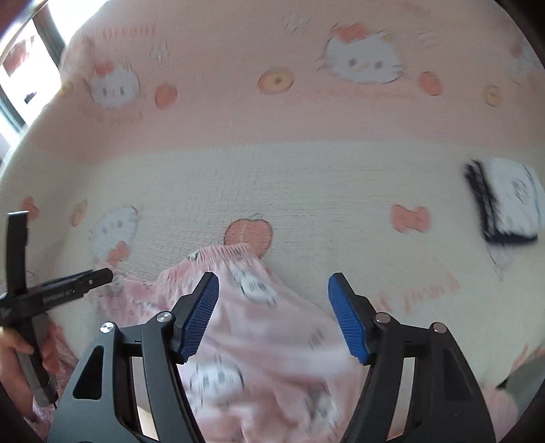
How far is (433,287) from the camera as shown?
0.182m

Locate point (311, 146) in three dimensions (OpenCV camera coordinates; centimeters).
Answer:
(5.9, -12.1, 29.9)

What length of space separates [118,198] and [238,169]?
251mm

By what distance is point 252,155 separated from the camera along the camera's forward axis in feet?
1.010

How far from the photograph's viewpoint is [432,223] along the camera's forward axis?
0.215 m

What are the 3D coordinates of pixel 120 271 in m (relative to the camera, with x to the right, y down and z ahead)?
(-0.230, 0.070, 0.252)

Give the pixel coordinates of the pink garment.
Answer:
(273, 348)

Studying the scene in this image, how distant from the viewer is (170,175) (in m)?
0.319

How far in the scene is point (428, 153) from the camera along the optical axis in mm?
262

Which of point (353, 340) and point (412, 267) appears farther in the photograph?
point (412, 267)

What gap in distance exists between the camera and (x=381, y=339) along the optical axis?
0.064m

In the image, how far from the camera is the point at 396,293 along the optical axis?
190mm

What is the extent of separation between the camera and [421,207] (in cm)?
22.7

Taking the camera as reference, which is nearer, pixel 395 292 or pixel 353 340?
pixel 353 340

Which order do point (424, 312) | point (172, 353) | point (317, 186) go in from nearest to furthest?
point (172, 353) → point (424, 312) → point (317, 186)

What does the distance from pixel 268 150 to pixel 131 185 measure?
0.876 feet

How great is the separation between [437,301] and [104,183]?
63.0 centimetres

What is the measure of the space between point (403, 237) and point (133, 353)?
269mm
